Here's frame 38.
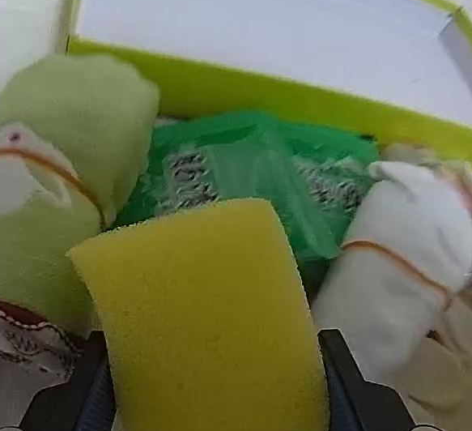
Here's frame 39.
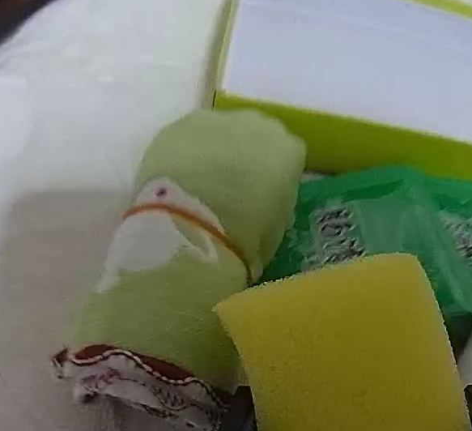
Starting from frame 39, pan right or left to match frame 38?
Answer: right
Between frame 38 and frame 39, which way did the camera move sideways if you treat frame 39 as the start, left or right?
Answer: right
